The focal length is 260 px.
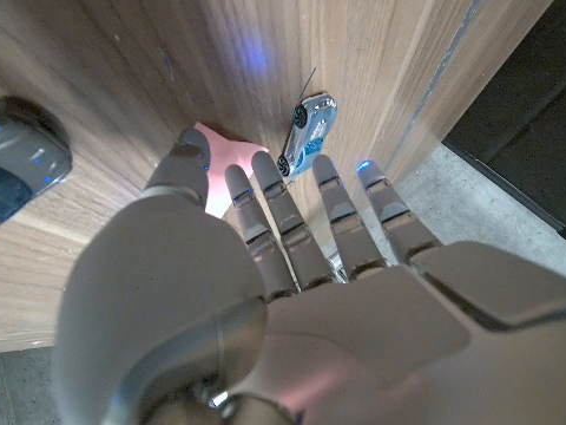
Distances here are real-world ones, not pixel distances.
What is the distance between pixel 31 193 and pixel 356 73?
0.21 meters

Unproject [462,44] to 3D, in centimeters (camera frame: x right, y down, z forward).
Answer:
(19.7, -17.0, 30.9)

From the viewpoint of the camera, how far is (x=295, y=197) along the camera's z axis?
327mm

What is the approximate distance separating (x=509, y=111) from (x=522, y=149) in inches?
3.40

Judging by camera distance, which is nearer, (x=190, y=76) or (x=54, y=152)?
(x=54, y=152)

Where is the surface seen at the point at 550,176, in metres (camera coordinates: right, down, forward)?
(0.557, -0.068, 0.593)

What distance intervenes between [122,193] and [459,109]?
0.63 metres

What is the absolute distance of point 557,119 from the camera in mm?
522

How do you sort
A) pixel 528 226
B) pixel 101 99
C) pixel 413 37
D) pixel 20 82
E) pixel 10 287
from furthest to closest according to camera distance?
pixel 528 226, pixel 413 37, pixel 10 287, pixel 101 99, pixel 20 82

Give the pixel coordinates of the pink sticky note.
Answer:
(225,159)

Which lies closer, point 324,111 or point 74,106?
point 74,106

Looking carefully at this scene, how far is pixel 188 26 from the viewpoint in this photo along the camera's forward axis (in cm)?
10.5

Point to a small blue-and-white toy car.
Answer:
(307, 131)

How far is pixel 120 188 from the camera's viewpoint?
0.14 metres

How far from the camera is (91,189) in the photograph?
5.02 inches

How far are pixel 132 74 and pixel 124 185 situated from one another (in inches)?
2.33

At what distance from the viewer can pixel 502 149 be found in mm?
636

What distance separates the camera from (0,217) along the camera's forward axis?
0.290 ft

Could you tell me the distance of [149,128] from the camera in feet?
0.41
